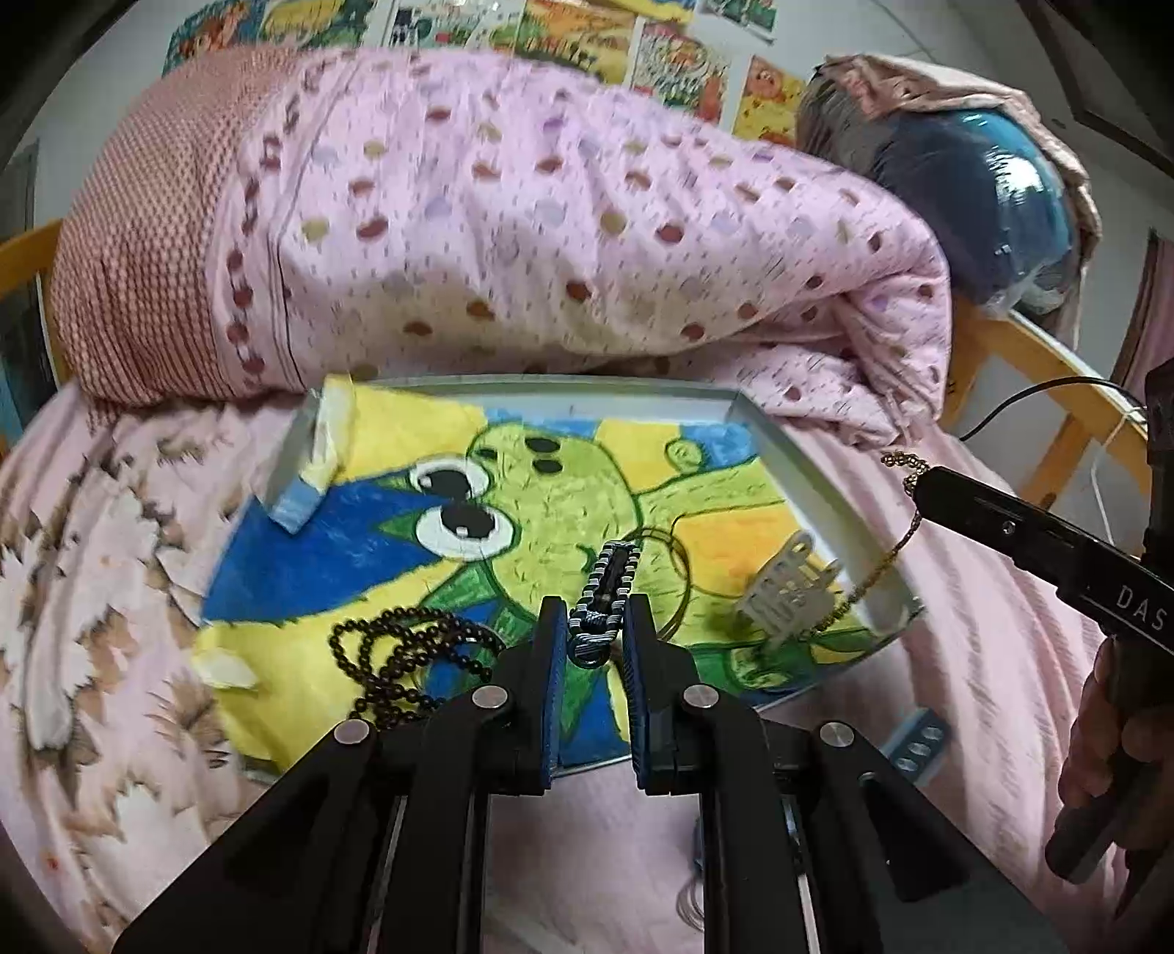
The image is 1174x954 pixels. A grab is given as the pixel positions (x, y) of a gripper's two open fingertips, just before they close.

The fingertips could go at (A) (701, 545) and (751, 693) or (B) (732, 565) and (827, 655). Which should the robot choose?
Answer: B

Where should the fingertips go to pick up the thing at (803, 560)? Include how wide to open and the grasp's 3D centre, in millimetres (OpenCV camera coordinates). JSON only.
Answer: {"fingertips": [[735, 568], [830, 647]], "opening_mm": 65, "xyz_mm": [96, 56, 204]}

